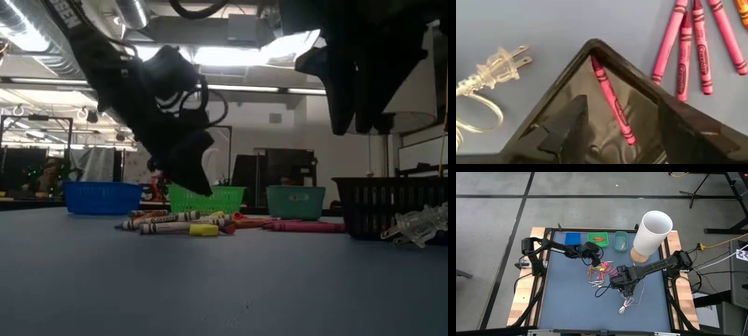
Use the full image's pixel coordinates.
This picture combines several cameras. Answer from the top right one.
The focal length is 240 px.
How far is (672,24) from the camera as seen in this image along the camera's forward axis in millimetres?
198

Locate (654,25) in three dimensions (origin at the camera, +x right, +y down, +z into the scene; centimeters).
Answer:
(4.4, -4.8, 20.1)

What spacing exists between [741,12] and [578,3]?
0.141 metres

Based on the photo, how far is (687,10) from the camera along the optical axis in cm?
20.0

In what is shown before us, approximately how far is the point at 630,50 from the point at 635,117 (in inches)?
2.52

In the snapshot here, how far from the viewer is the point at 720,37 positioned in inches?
8.42

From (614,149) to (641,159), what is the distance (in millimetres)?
30

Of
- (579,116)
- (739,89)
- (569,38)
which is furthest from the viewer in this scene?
(739,89)

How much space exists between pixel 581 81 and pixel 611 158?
8.4cm

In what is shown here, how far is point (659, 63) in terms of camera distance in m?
0.207

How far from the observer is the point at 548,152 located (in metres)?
0.061

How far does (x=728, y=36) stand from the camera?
0.683 feet

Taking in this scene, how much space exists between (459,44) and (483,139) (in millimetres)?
84

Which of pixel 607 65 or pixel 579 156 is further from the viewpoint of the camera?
pixel 607 65

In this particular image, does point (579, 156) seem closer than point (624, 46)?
Yes

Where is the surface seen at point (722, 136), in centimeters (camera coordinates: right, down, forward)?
(3.4, 1.5, 6.8)

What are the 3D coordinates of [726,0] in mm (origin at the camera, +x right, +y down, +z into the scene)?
(108, -70, 204)

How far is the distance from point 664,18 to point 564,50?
0.290 feet

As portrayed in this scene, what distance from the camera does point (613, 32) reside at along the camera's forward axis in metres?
0.198

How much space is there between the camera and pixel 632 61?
0.684 ft

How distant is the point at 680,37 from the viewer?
0.208 m

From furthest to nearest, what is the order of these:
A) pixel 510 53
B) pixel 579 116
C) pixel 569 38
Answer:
pixel 569 38 > pixel 510 53 > pixel 579 116

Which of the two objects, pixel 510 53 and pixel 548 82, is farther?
pixel 548 82
